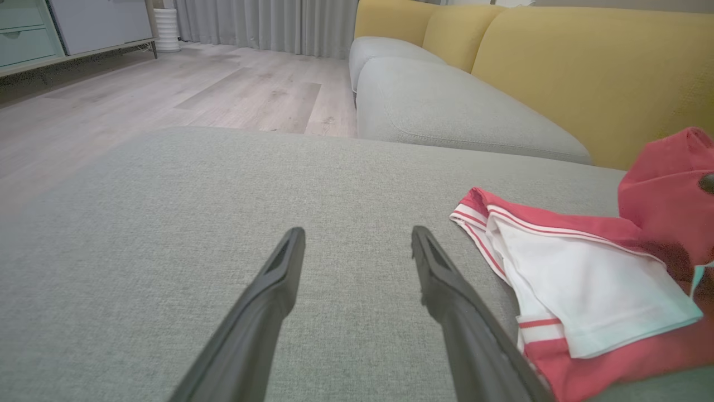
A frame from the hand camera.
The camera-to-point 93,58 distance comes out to 2.03 meters.
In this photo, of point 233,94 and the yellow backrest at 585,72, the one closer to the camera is the yellow backrest at 585,72.
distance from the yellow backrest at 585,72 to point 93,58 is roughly 3.14 meters
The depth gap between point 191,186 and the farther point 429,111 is 0.40 meters.
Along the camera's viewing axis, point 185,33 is 3.12 meters out.
